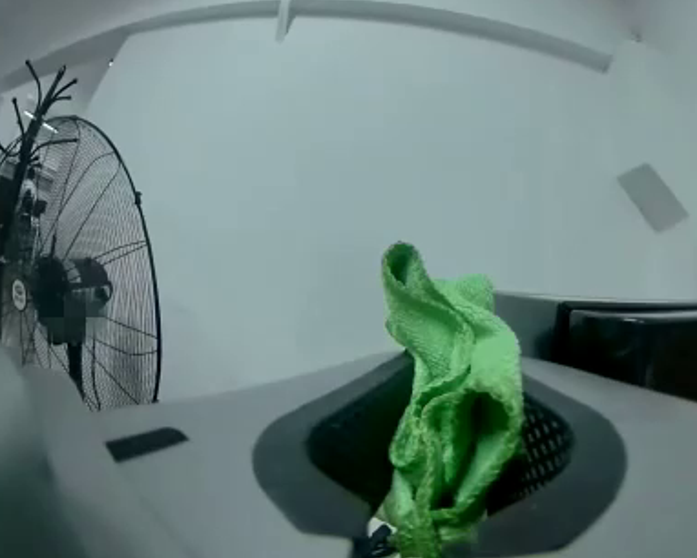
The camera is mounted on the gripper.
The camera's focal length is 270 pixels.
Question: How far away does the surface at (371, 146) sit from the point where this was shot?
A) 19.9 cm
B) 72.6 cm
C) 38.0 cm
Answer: B

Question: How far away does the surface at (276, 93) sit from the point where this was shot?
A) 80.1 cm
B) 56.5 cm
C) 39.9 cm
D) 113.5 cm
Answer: A

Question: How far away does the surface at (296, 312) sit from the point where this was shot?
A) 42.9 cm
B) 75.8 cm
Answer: B

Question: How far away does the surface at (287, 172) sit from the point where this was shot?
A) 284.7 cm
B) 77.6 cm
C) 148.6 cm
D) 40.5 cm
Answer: B

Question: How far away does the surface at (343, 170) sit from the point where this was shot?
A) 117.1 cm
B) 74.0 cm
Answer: B

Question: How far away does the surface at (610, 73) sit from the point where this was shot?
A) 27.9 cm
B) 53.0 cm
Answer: B

